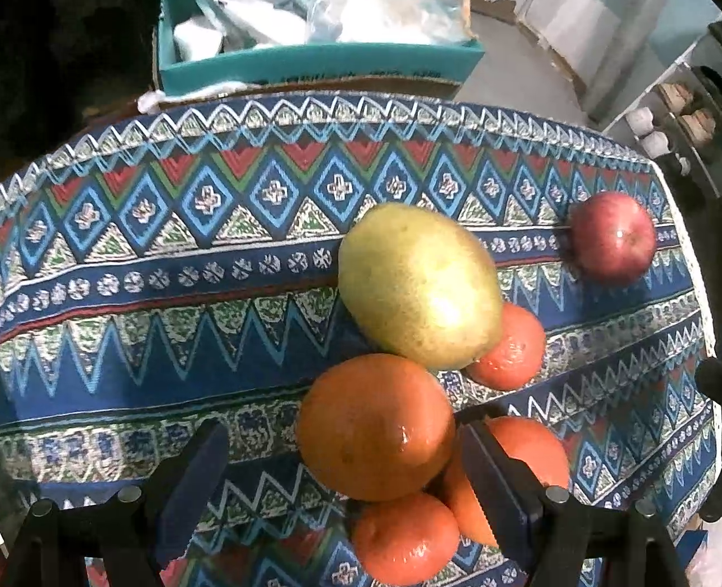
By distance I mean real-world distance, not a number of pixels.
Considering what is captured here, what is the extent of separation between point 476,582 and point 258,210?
9.69 inches

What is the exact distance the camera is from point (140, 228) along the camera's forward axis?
0.493 feet

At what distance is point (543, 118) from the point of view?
24.2 centimetres

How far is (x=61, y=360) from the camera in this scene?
0.379ft

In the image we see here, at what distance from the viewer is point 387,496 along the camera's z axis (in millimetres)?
118

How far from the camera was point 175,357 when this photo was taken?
14.1 centimetres

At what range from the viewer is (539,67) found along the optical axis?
1.057 metres

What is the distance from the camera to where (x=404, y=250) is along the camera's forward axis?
0.131m

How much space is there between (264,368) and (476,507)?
0.383 ft

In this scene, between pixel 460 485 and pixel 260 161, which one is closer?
pixel 460 485

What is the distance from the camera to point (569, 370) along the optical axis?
20.3 centimetres

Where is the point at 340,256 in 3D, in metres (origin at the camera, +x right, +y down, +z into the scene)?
(-0.009, -0.017, 0.150)

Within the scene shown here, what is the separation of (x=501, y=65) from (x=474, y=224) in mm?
1184

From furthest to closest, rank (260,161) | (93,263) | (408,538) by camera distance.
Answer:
(260,161) → (93,263) → (408,538)

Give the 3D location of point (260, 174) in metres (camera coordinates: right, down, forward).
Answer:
(-0.055, -0.067, 0.178)

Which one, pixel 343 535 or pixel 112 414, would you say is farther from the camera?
pixel 343 535

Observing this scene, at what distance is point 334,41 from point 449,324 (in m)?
0.334

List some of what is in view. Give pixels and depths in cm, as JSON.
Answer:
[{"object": "red apple", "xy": [613, 239], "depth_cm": 18.2}, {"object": "big orange", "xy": [376, 426], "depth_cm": 11.1}, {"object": "small mandarin", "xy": [405, 541], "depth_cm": 11.2}, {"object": "yellow-green pear", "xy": [420, 283], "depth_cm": 12.5}, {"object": "tomato", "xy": [535, 451], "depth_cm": 12.8}]
